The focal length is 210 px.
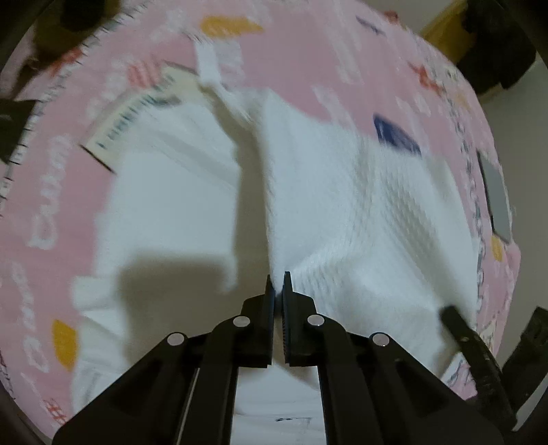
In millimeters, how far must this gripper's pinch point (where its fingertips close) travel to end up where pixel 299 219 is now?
55

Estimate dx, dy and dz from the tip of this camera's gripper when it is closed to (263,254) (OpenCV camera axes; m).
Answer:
(-0.010, -0.011, 0.038)

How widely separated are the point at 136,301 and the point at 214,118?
184 millimetres

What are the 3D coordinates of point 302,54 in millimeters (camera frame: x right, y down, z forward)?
(44, -284, 263)

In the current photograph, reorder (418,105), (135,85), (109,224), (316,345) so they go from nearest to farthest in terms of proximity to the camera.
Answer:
(316,345)
(109,224)
(135,85)
(418,105)

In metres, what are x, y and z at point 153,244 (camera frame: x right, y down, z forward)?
(-0.100, 0.015, 0.152)

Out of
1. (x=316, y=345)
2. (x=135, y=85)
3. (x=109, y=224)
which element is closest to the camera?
(x=316, y=345)

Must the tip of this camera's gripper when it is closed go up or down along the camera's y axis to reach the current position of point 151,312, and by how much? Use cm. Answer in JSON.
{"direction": "down", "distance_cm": 3.4}

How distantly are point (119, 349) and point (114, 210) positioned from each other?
123 mm

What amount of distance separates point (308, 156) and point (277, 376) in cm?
20.1

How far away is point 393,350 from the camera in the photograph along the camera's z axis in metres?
0.056

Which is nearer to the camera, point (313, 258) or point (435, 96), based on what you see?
point (313, 258)

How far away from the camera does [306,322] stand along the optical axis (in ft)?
0.250

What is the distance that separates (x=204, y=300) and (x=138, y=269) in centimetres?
6.1

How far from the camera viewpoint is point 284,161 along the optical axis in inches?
6.67

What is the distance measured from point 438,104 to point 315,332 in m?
0.615

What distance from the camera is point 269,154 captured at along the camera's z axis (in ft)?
0.550

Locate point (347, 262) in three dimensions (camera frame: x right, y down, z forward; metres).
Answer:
(0.061, 0.031, 0.171)

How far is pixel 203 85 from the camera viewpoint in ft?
0.678

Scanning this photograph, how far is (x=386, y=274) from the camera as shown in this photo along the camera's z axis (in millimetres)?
182

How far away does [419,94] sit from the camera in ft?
1.106

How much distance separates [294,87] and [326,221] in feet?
0.648

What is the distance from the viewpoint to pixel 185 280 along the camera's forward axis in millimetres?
152

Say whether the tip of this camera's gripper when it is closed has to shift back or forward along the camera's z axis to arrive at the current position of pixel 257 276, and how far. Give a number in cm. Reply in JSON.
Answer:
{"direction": "forward", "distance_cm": 3.4}

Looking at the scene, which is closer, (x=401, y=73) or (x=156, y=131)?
(x=156, y=131)

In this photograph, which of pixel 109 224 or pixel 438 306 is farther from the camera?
pixel 438 306

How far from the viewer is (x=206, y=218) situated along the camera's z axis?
6.62 inches
